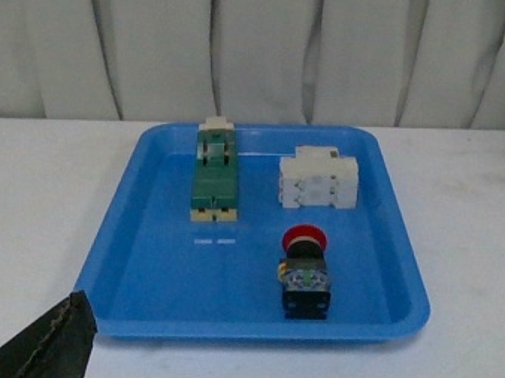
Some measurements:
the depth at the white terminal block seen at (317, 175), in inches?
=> Maybe 22.9 inches.
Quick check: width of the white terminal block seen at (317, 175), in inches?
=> 3.0 inches wide.
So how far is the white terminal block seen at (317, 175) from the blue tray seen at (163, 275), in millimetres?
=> 177 millimetres
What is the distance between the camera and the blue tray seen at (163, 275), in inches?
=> Looks like 20.0 inches.
